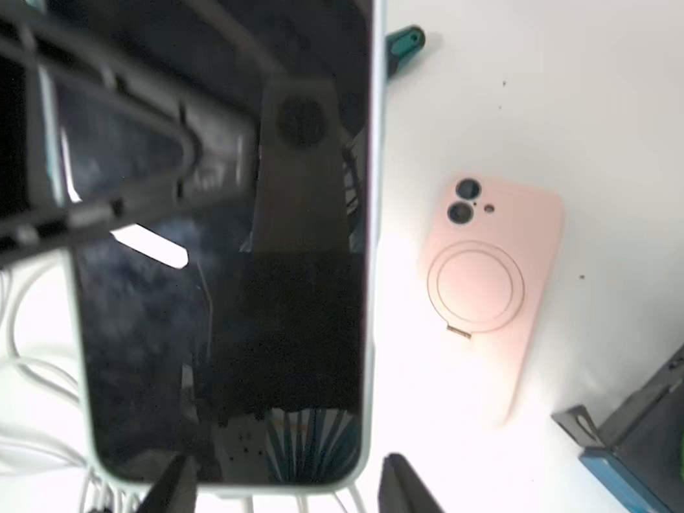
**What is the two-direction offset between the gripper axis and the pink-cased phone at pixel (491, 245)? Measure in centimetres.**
right: 13.5 cm, down: 5.1 cm

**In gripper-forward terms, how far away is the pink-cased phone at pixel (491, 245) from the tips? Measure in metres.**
0.193 m

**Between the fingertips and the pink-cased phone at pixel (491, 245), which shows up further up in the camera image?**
the pink-cased phone at pixel (491, 245)

